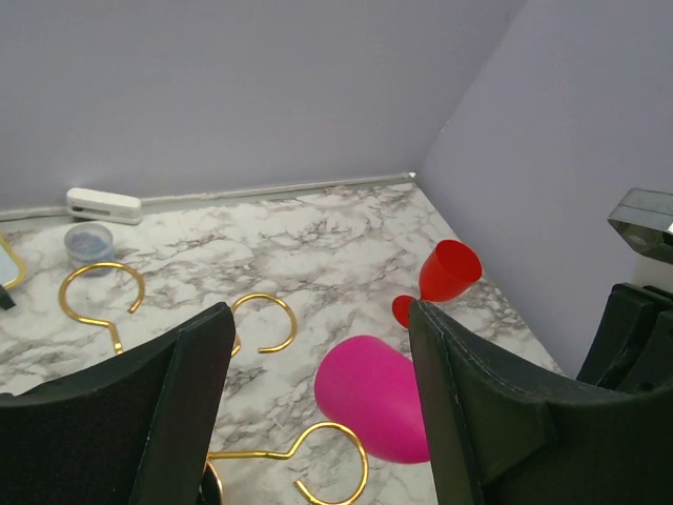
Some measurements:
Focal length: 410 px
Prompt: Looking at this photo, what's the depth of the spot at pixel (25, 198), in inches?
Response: 24.0 in

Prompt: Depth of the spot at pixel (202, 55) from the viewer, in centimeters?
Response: 57.1 cm

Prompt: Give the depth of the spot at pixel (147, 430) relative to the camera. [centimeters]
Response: 8.1 cm

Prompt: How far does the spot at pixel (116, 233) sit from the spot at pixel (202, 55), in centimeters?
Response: 30.3 cm

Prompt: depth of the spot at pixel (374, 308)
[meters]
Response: 0.740 m

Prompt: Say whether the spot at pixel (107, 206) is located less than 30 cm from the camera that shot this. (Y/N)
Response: N

